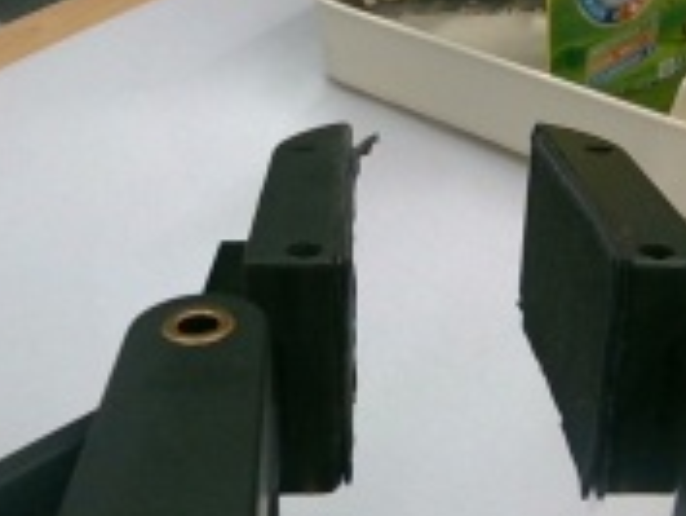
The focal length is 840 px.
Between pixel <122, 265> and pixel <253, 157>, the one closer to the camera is pixel <122, 265>.
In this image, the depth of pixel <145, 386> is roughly 7.0 cm.
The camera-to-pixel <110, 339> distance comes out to 30.4 cm.
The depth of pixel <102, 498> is 5.8 cm.
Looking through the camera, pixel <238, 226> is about 35.2 cm away.
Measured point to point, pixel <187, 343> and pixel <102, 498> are 1.9 cm apart.
